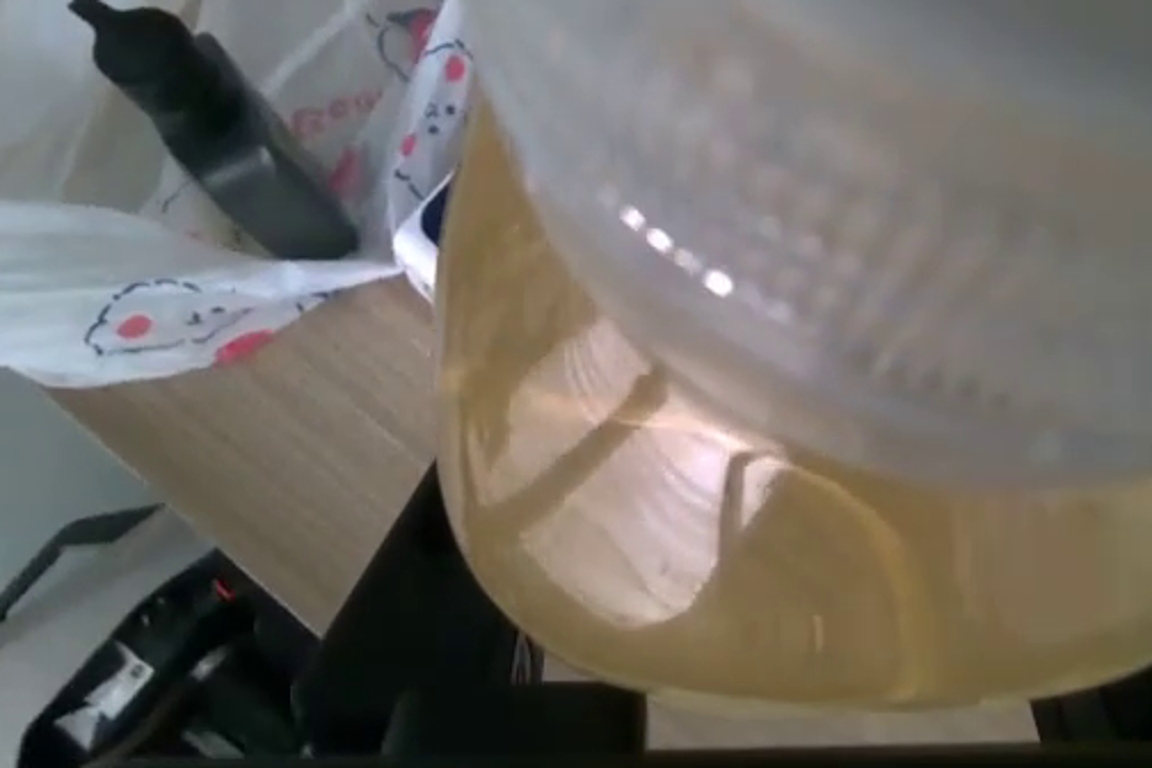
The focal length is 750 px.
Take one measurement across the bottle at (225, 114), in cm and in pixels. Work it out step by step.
Physical span ≈ 4.1 cm
Edge pixels: (176, 156), (254, 90)
Apparent span = √((254 - 176)² + (156 - 90)²) = 102 px
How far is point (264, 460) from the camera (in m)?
0.34
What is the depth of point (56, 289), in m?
0.30
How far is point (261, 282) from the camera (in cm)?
32.8
